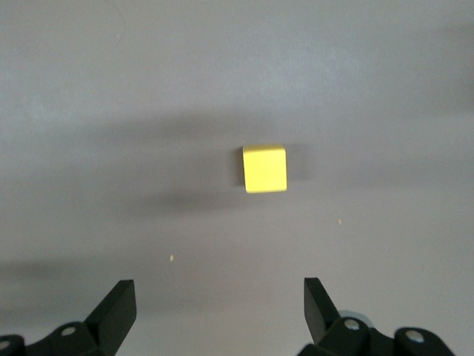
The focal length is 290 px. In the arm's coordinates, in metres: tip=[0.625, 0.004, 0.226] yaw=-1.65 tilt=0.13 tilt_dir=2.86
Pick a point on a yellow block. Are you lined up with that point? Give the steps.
Yellow block: at (264, 159)
Spot straight below the gripper: (233, 183)
Error right in the picture ≈ 0.037 m
Error up in the picture ≈ 0.040 m
Picture right, in the arm's axes = (cos(yaw), sin(yaw)) = (cos(-1.65), sin(-1.65)) = (-0.079, -0.997)
Picture up, in the arm's axes = (-sin(yaw), cos(yaw)) = (0.997, -0.079)
Move = error right × picture right + error up × picture up = 0.037 × (-0.079, -0.997) + 0.040 × (0.997, -0.079) = (0.037, -0.040) m
Target = tip + move = (0.625, 0.004) + (0.037, -0.040) = (0.662, -0.036) m
Distance to move = √(0.037² + (-0.040)²) = 0.054 m
Lined up (within 0.02 m)? 0.054 ≥ 0.02, so no
